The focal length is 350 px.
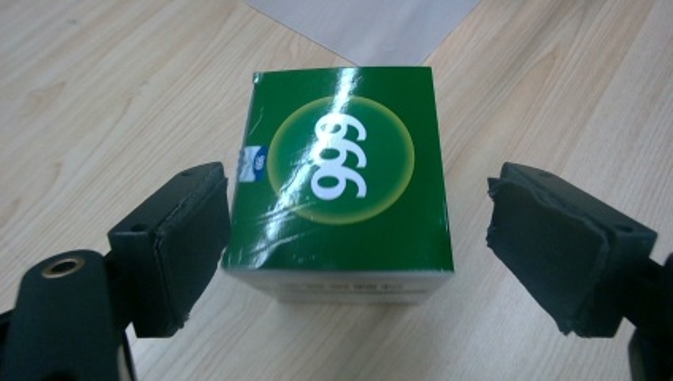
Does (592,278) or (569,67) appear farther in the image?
(569,67)

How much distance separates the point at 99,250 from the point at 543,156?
26.9 centimetres

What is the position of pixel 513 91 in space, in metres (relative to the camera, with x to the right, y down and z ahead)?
(0.115, -0.065, 0.223)

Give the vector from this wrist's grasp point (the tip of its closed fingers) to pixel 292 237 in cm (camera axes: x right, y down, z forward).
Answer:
(-2.0, 2.0, 1.0)

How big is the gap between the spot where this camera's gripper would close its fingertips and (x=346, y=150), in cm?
2.4

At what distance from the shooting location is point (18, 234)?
0.213m

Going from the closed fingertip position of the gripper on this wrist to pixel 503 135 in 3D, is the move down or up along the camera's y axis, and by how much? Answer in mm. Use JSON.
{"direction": "up", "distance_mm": 29}

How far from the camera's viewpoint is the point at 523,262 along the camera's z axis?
0.088 m

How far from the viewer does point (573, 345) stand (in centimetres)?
16.1

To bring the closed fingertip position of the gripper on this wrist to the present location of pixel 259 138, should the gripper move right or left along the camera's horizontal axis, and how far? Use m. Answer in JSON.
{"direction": "left", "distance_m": 0.035}

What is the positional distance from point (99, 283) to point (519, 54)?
26.6cm

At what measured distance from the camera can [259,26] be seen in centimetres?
27.1

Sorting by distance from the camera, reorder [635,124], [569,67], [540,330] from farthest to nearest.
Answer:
1. [569,67]
2. [635,124]
3. [540,330]

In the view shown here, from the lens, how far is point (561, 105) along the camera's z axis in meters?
0.216

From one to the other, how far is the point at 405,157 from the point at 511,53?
0.553 ft

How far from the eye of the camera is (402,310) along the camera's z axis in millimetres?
174

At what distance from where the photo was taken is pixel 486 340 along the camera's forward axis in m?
0.166

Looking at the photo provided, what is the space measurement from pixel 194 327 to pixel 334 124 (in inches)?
5.11

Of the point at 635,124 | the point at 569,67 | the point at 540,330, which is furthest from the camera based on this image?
the point at 569,67

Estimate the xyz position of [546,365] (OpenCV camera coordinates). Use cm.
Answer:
(9.8, 8.1, 15.9)

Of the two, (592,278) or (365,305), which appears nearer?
(592,278)

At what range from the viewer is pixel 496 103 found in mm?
220

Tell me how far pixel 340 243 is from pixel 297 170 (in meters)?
0.032

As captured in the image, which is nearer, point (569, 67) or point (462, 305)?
point (462, 305)

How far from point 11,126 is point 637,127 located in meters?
0.421

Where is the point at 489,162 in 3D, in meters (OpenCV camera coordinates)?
(0.091, -0.017, 0.204)

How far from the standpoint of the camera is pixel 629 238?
65 mm
